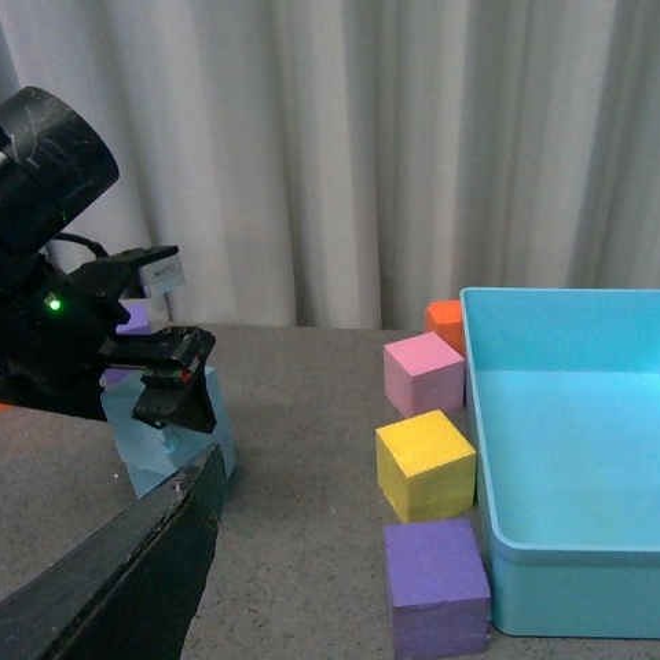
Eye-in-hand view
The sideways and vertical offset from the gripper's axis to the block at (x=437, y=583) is 1.7 centimeters to the right and 21.6 centimeters down.
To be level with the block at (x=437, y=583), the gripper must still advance 12.9 centimeters.
